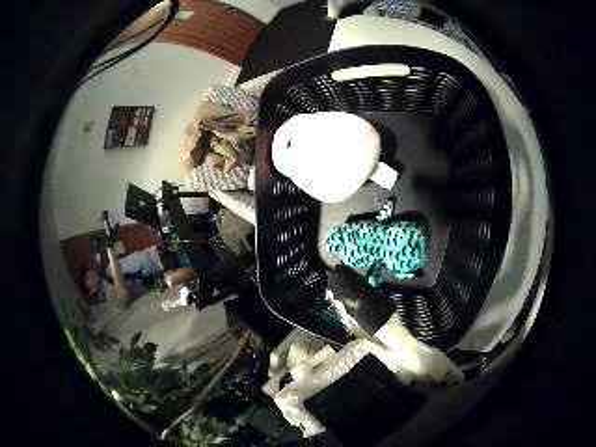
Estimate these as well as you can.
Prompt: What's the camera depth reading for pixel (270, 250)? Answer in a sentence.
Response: The depth of pixel (270, 250) is 8.3 in.

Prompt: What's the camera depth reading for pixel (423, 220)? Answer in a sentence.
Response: The depth of pixel (423, 220) is 6.9 in.

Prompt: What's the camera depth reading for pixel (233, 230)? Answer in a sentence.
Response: The depth of pixel (233, 230) is 43.2 in.

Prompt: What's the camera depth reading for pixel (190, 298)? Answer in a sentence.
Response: The depth of pixel (190, 298) is 22.0 in.

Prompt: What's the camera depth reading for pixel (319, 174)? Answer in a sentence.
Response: The depth of pixel (319, 174) is 5.4 in.

